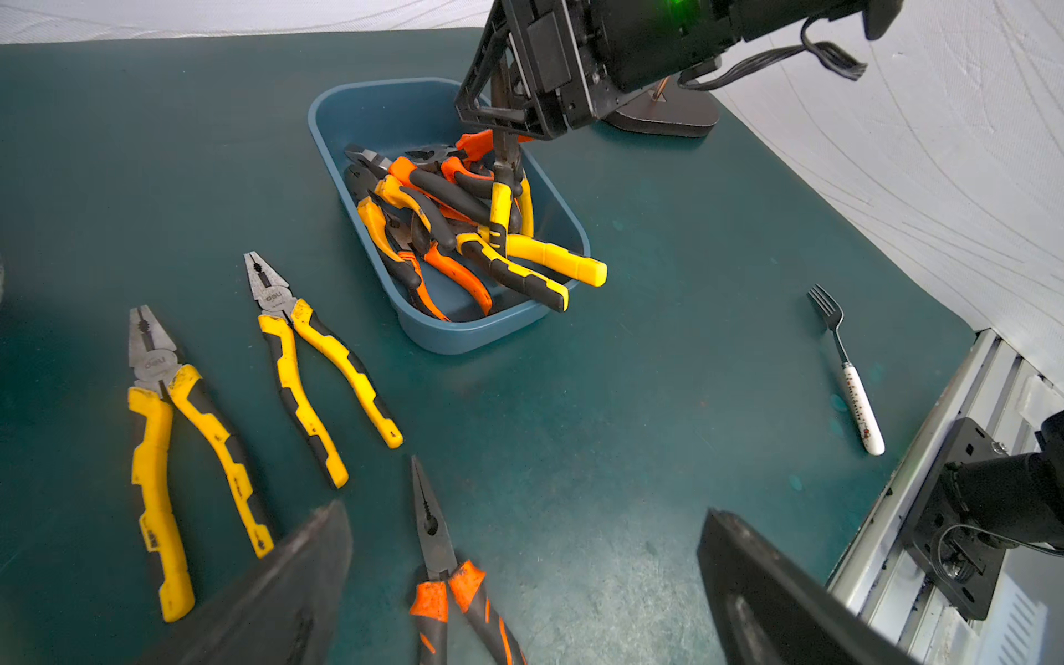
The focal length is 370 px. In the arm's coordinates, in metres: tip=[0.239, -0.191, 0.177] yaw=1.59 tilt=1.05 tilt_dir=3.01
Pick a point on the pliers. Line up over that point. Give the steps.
Pliers: at (463, 578)
Where the gripper would land: (458, 556)
Gap right in the image: about 0.003 m
Gap up in the image: about -0.011 m
Image right, in the arm's axes = (cos(yaw), sin(yaw)) = (cos(1.59), sin(1.59)) = (-0.019, 1.000)
Image up, in the arm's axes = (-sin(yaw), cos(yaw)) = (-1.000, -0.019)
Move = gap right * image right + gap up * image up = 0.003 * (-0.019, 1.000) + (-0.011) * (-1.000, -0.019) = (0.011, 0.003) m
Goal = tip + move = (0.239, -0.191) + (0.011, 0.003) = (0.250, -0.188) m
Distance to move = sqrt(0.011^2 + 0.003^2) = 0.011 m
Lined up already (within 0.02 m)? 0.011 < 0.02, so yes
